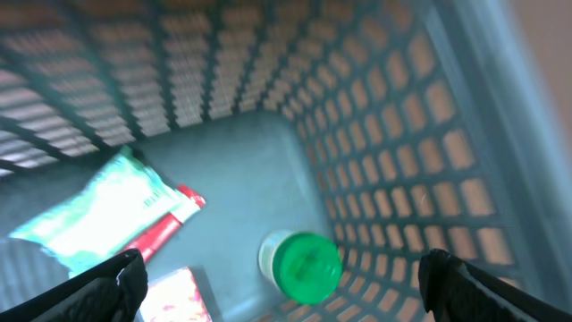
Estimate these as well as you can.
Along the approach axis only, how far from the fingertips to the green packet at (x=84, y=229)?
Something like 0.14 m.
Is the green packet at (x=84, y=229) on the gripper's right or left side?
Left!
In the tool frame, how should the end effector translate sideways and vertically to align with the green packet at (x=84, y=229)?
Shift 0.19 m left and 0.10 m down.
